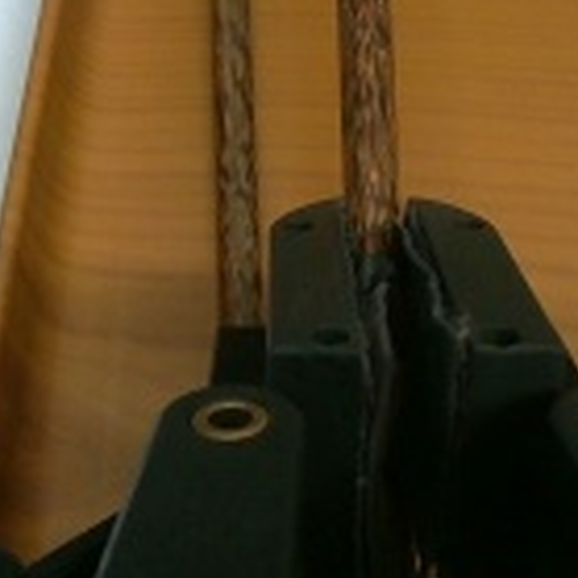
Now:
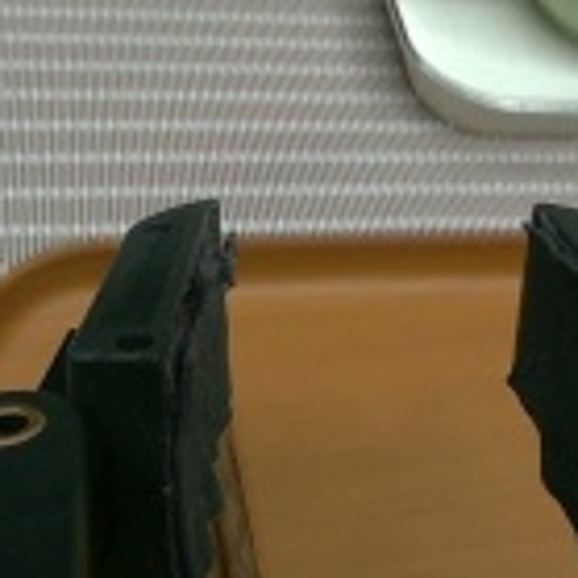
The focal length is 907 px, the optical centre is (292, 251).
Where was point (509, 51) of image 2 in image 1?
out of view
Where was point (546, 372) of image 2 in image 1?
on the gripper
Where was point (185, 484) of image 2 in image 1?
on the gripper
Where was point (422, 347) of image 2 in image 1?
out of view
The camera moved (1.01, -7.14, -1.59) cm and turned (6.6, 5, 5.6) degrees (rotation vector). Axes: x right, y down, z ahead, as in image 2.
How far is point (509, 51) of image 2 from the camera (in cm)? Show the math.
Same point in image 1: out of view, so can't triangulate
Depth by eye ~ 29.9 cm
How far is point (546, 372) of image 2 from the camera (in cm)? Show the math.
Same point in image 1: it moves with the camera, so can't triangulate
Depth by eye ~ 9.8 cm
